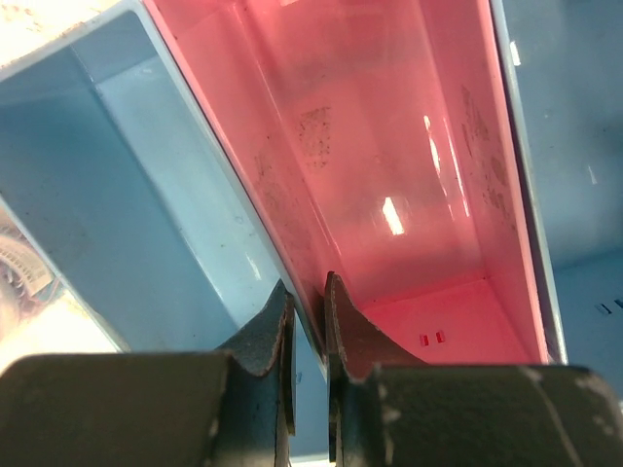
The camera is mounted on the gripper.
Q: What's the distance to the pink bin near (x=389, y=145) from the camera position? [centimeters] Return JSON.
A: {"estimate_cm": 17.7}
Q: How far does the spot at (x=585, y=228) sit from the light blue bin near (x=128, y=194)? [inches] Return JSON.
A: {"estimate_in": 9.0}
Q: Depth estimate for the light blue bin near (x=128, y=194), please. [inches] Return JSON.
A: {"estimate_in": 7.0}
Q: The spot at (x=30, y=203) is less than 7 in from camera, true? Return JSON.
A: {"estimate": true}
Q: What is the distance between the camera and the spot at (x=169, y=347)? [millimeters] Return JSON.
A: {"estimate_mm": 183}
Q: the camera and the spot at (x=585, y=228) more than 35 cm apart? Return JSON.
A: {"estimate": false}
